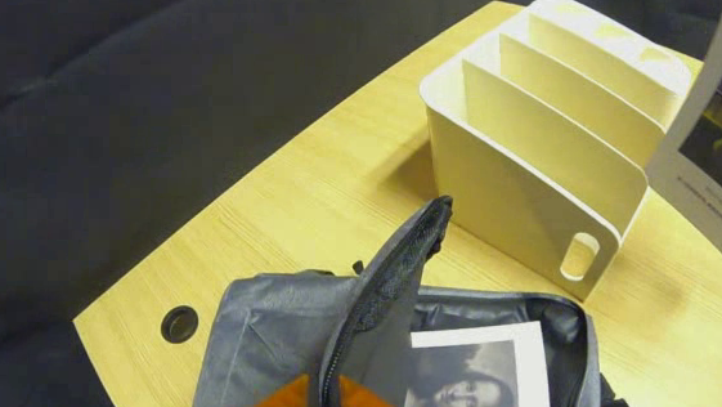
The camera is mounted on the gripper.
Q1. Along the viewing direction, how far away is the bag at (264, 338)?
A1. approximately 15.4 inches

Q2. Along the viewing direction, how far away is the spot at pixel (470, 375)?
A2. approximately 13.2 inches

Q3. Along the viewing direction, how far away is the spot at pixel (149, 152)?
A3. approximately 17.0 inches

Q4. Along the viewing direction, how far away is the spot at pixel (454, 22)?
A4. approximately 32.3 inches

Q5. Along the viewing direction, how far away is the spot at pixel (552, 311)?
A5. approximately 14.1 inches

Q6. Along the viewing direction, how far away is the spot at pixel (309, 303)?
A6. approximately 16.2 inches

